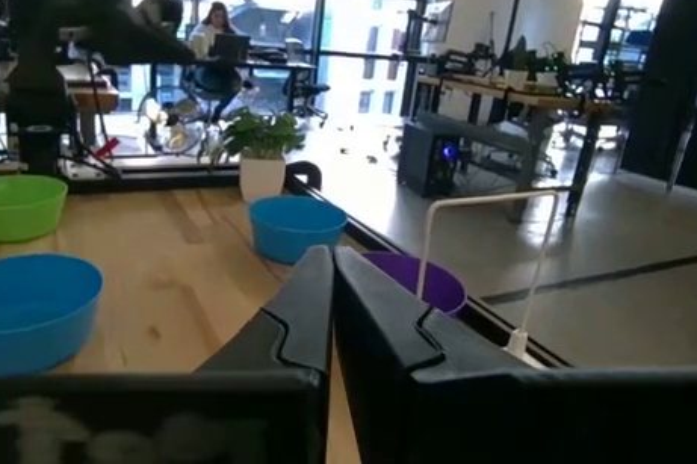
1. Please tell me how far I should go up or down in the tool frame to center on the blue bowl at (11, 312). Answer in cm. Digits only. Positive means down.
18.5
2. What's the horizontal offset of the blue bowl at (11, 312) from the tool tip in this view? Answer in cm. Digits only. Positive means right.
-25.1
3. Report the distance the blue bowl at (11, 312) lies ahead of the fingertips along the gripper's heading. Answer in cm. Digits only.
25.3
